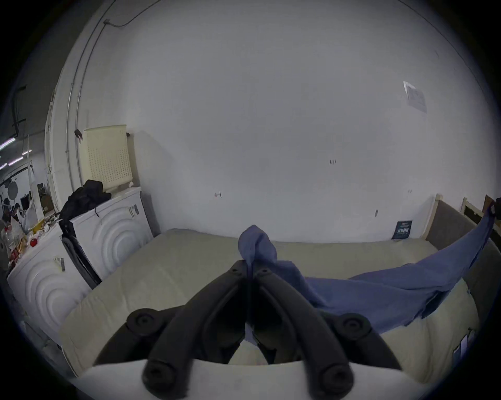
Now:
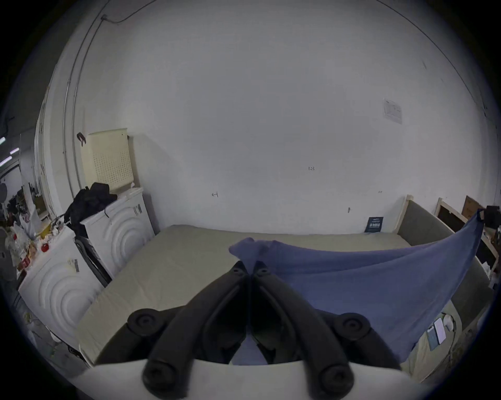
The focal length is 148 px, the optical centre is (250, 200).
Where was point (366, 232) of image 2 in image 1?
[394, 239]
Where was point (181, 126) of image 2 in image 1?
[180, 117]
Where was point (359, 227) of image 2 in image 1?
[386, 233]
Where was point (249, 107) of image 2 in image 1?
[255, 91]
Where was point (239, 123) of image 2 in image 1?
[243, 109]
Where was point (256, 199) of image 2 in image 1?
[266, 199]
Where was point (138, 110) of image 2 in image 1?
[139, 105]
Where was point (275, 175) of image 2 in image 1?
[289, 170]
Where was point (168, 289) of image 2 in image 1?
[153, 303]
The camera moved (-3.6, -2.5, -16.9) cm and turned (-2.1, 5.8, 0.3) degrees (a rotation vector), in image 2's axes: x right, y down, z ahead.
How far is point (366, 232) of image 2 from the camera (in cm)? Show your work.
Match in image 1: (394, 239)
Lens distortion: too large to triangulate
Depth ~ 94.1 cm
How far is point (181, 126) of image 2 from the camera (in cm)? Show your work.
Match in image 1: (180, 117)
Lens distortion: too large to triangulate
Depth ~ 85.3 cm
